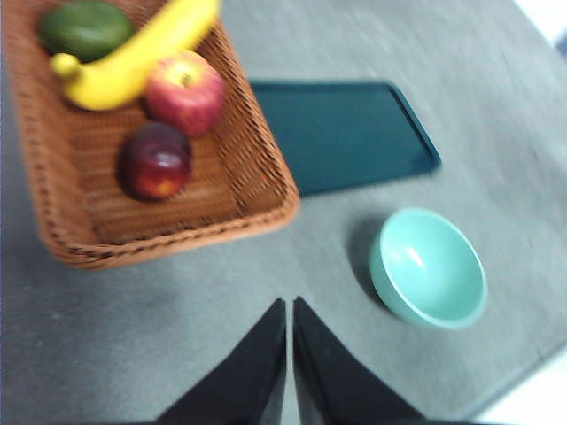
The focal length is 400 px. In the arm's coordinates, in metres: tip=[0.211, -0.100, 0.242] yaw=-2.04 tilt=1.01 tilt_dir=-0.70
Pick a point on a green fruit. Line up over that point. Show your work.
Green fruit: at (85, 27)
Going straight down, the gripper lands at: (189, 421)
Error right in the image ≈ -0.144 m
Error up in the image ≈ 0.299 m
Image right, in the arm's axes = (cos(yaw), sin(yaw)) = (cos(-2.04), sin(-2.04)) = (-0.452, -0.892)
Image up, in the arm's axes = (-sin(yaw), cos(yaw)) = (0.892, -0.452)
Move = error right * image right + error up * image up = -0.144 * (-0.452, -0.892) + 0.299 * (0.892, -0.452) = (0.332, -0.007) m
New position = tip + move = (0.211, -0.100) + (0.332, -0.007) = (0.543, -0.107) m
Length of the move = sqrt(0.332^2 + (-0.007)^2) = 0.332 m
Lined up before the move (within 0.02 m)? 0.332 >= 0.02, so no
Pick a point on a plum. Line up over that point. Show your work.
Plum: at (155, 159)
Going straight down, the gripper lands at: (189, 421)
Error right in the image ≈ -0.060 m
Error up in the image ≈ 0.168 m
Image right, in the arm's axes = (cos(yaw), sin(yaw)) = (cos(-2.04), sin(-2.04)) = (-0.452, -0.892)
Image up, in the arm's axes = (-sin(yaw), cos(yaw)) = (0.892, -0.452)
Move = error right * image right + error up * image up = -0.060 * (-0.452, -0.892) + 0.168 * (0.892, -0.452) = (0.177, -0.022) m
New position = tip + move = (0.211, -0.100) + (0.177, -0.022) = (0.388, -0.122) m
Length of the move = sqrt(0.177^2 + (-0.022)^2) = 0.178 m
Lined up before the move (within 0.02 m)? 0.178 >= 0.02, so no
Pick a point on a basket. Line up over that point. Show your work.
Basket: at (258, 177)
Going straight down, the gripper lands at: (189, 421)
Error right in the image ≈ 0.029 m
Error up in the image ≈ 0.199 m
Image right, in the arm's axes = (cos(yaw), sin(yaw)) = (cos(-2.04), sin(-2.04)) = (-0.452, -0.892)
Image up, in the arm's axes = (-sin(yaw), cos(yaw)) = (0.892, -0.452)
Move = error right * image right + error up * image up = 0.029 * (-0.452, -0.892) + 0.199 * (0.892, -0.452) = (0.164, -0.116) m
New position = tip + move = (0.211, -0.100) + (0.164, -0.116) = (0.375, -0.216) m
Length of the move = sqrt(0.164^2 + (-0.116)^2) = 0.201 m
Lined up before the move (within 0.02 m)? 0.201 >= 0.02, so no
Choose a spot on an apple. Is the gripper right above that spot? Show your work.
Apple: at (184, 91)
Going straight down, the gripper lands at: (189, 421)
Error right in the image ≈ -0.050 m
Error up in the image ≈ 0.242 m
Image right, in the arm's axes = (cos(yaw), sin(yaw)) = (cos(-2.04), sin(-2.04)) = (-0.452, -0.892)
Image up, in the arm's axes = (-sin(yaw), cos(yaw)) = (0.892, -0.452)
Move = error right * image right + error up * image up = -0.050 * (-0.452, -0.892) + 0.242 * (0.892, -0.452) = (0.238, -0.065) m
New position = tip + move = (0.211, -0.100) + (0.238, -0.065) = (0.449, -0.165) m
Length of the move = sqrt(0.238^2 + (-0.065)^2) = 0.247 m
Lined up (within 0.02 m)? 0.247 >= 0.02, so no
